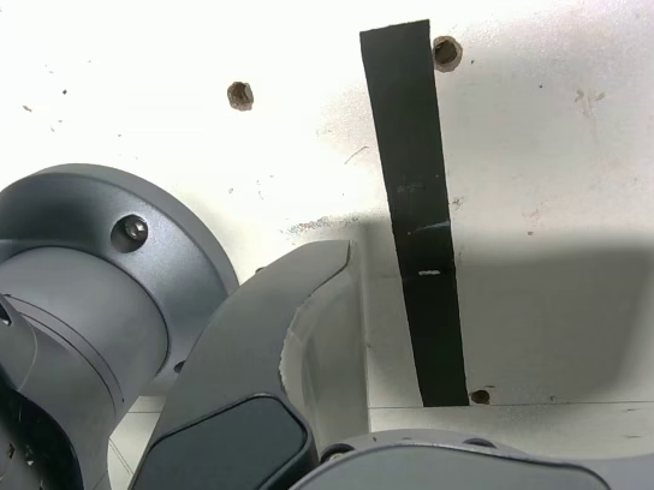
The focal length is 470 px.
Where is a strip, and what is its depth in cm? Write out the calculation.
Pixel: (421, 240)
Edge pixels: (390, 218), (449, 212)
Apparent span = √((449 - 390)² + (218 - 212)²) = 59 px
Real span ≈ 2.0 cm
Depth = focal length × real span / apparent span = 470 × 2.0 / 59 = 15.9 cm
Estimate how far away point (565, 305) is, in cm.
17.2
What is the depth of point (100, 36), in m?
0.144
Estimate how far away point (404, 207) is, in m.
0.161
